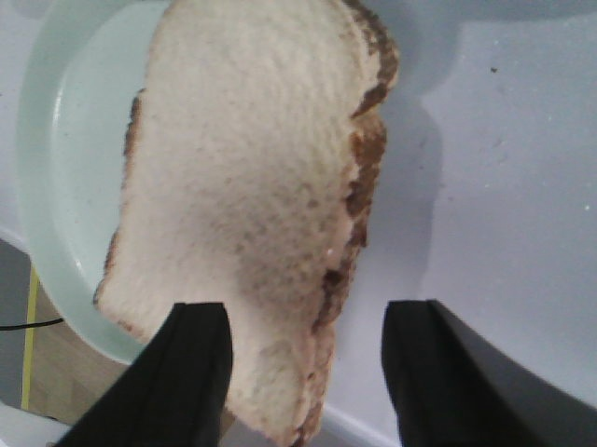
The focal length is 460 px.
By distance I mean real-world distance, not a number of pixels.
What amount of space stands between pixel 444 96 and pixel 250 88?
0.216 ft

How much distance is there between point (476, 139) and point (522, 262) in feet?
0.139

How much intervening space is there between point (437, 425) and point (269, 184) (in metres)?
0.087

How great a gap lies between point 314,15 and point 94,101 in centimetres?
16.2

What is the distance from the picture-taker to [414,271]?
16.6 centimetres

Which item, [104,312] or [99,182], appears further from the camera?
[99,182]

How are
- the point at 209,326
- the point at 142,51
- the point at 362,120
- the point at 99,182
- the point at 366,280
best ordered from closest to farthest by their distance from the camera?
the point at 209,326 < the point at 362,120 < the point at 366,280 < the point at 142,51 < the point at 99,182

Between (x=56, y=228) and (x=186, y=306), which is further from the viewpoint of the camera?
(x=56, y=228)

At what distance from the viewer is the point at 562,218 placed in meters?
0.141

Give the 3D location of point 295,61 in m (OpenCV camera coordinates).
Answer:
(0.000, -0.046, 0.139)

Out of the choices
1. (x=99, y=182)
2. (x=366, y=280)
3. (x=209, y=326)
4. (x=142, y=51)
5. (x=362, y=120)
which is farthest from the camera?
(x=99, y=182)

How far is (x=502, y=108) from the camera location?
148 mm

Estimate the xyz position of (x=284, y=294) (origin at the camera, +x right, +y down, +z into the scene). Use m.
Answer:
(-0.004, 0.026, 0.145)

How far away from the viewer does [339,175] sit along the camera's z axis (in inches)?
5.26

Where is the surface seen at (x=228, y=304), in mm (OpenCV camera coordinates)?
(-23, 31, 157)

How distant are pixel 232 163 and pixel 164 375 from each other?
0.082m

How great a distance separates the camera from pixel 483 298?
154mm

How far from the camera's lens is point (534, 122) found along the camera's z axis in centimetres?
14.3

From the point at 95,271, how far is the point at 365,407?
0.544ft

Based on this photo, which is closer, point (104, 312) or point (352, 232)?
point (352, 232)

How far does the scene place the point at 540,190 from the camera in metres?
0.143

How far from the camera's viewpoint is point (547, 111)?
14.1cm

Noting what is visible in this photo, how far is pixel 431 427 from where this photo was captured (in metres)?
0.079
